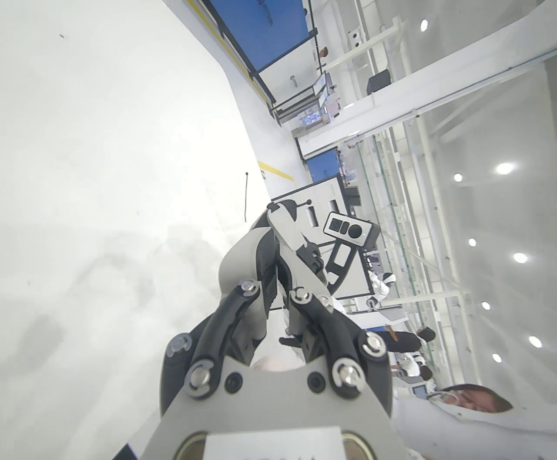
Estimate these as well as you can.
Q: Estimate how far from the lens pixel (153, 282) is. Use inches. Answer in JSON.
A: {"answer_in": 8.2}
Q: What's the distance to pixel (85, 357) from the camera position in inches? Answer in JSON.
A: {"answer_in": 5.8}
Q: What's the straight distance from pixel (79, 339) over to pixel (47, 157) in inches? Answer in JSON.
A: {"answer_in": 5.6}
Q: does pixel (380, 166) sit closer to the lens than pixel (268, 201) does
Answer in JSON.
A: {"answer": false}
Q: Has pixel (47, 157) got more than 10 inches of space between it and the camera? Answer in JSON.
A: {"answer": false}
Q: So how far away from us is pixel (251, 66) in this picture in inches? Answer in JSON.
A: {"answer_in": 84.6}
